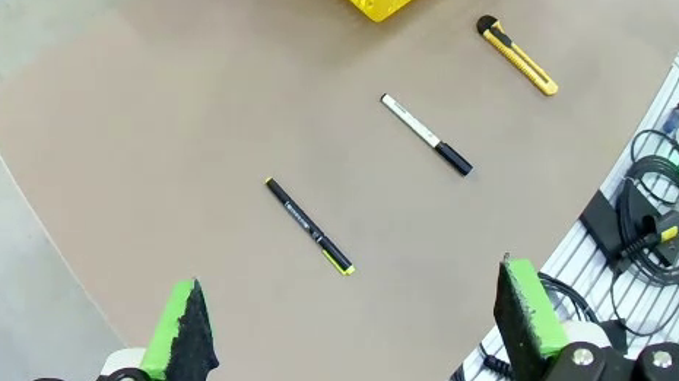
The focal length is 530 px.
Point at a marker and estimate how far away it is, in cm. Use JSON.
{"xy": [333, 253], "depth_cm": 53.8}
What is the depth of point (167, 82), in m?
0.608
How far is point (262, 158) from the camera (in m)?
0.580
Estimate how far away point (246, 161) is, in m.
0.577
